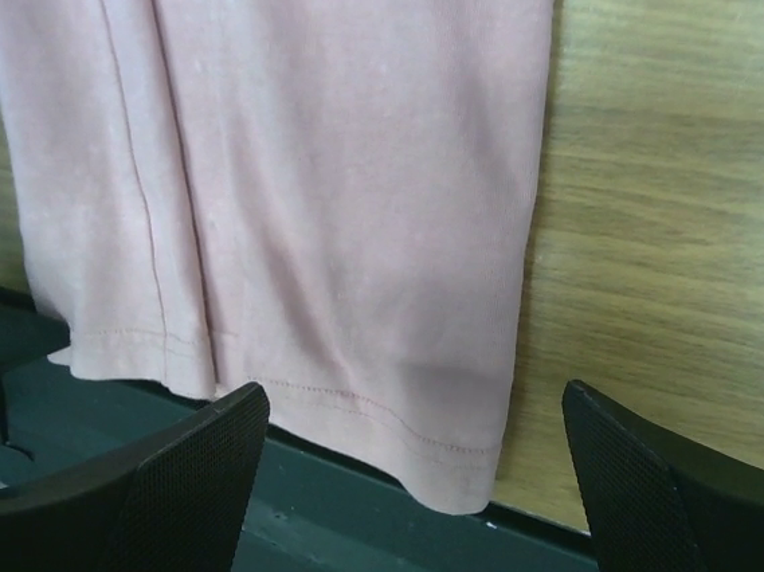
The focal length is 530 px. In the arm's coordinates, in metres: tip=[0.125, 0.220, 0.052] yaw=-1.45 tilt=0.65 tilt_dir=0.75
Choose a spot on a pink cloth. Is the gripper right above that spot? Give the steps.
Pink cloth: at (275, 194)
Where the gripper would land: (459, 347)
Error right in the picture ≈ -0.071 m
Error up in the picture ≈ 0.049 m
Picture right, in the arm's axes = (cos(yaw), sin(yaw)) = (cos(-1.45), sin(-1.45)) = (0.121, -0.993)
Picture up, in the arm's axes = (-sin(yaw), cos(yaw)) = (0.993, 0.121)
Move = error right * picture right + error up * picture up = -0.071 * (0.121, -0.993) + 0.049 * (0.993, 0.121) = (0.040, 0.076) m
New position = tip + move = (0.125, 0.220) + (0.040, 0.076) = (0.165, 0.296) m
Length of the move = sqrt(0.040^2 + 0.076^2) = 0.086 m
Lined up (within 0.02 m)? 0.086 >= 0.02, so no
